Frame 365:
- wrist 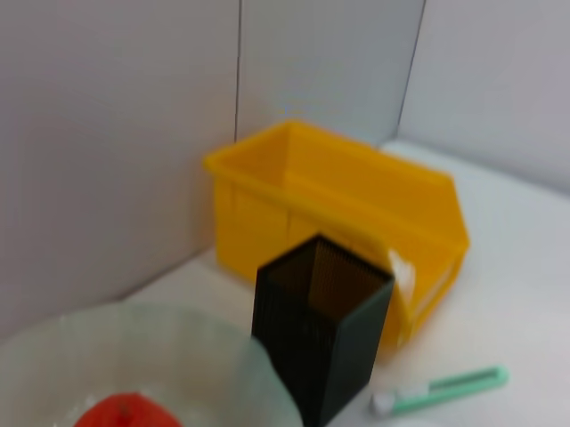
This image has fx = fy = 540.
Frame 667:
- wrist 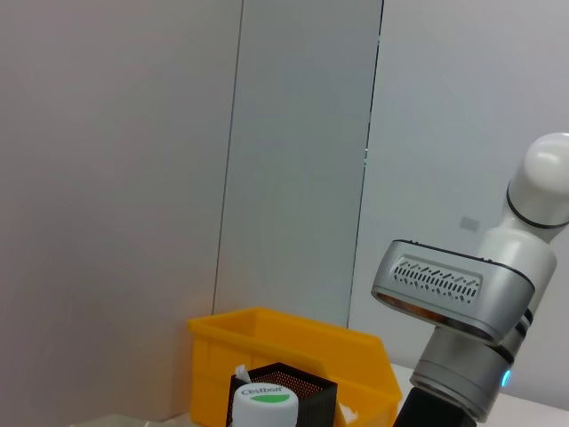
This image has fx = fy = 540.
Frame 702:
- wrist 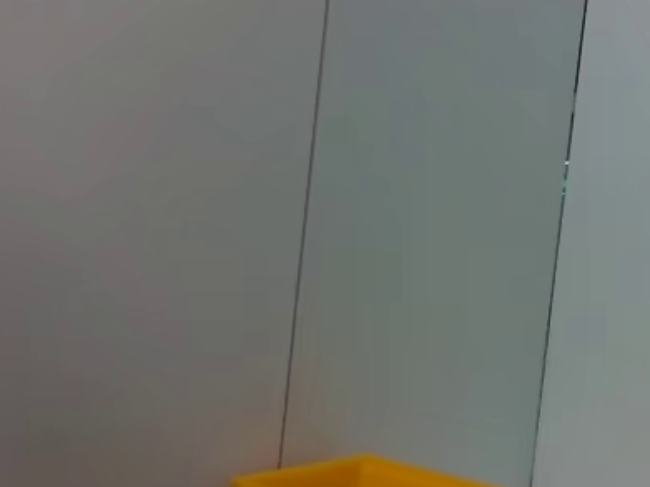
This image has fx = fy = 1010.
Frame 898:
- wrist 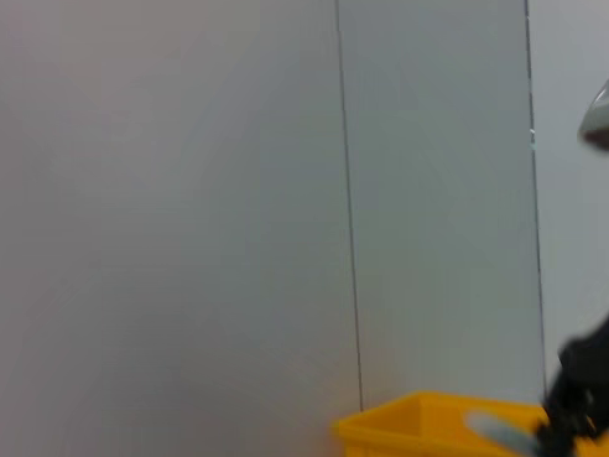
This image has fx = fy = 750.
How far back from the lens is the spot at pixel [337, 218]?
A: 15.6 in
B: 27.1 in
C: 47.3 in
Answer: B: 27.1 in
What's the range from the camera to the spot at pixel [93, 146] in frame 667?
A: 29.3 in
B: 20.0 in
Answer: B: 20.0 in
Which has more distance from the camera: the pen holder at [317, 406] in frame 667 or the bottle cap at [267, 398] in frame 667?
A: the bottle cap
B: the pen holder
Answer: B: the pen holder
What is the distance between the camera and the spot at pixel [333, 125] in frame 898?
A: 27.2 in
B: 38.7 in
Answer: A: 27.2 in
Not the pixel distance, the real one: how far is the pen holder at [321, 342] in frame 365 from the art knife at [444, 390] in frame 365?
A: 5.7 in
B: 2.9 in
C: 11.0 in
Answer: A: 5.7 in
